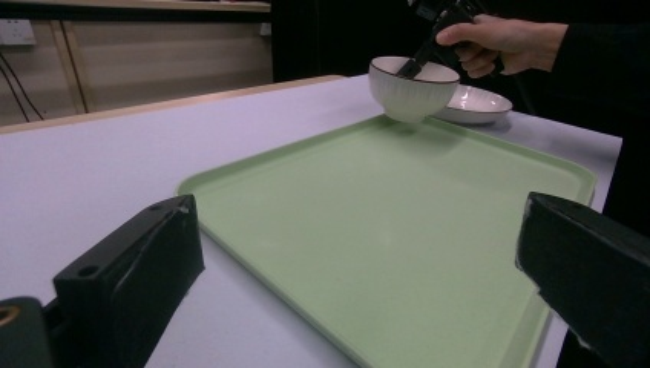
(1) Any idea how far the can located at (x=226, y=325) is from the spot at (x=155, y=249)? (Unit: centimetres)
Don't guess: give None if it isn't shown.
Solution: None
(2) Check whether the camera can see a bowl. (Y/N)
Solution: Y
